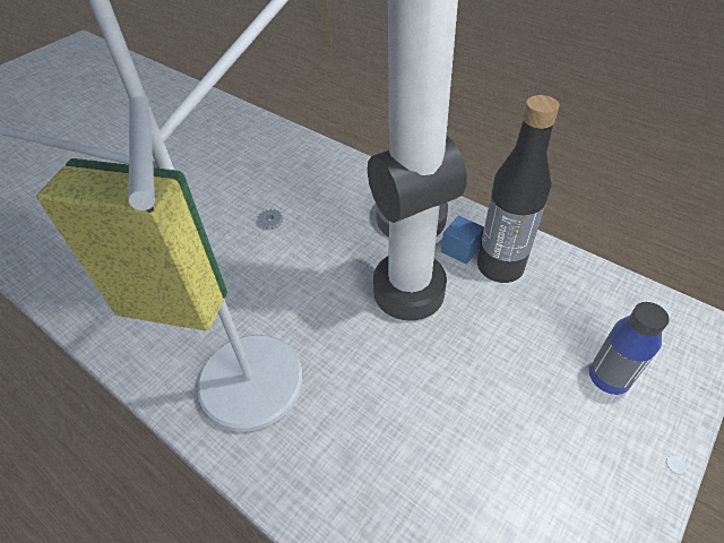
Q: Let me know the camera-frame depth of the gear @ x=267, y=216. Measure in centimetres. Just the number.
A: 72.7
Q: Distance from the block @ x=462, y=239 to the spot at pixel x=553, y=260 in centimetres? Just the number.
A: 12.8
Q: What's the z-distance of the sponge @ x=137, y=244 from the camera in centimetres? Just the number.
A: 27.6
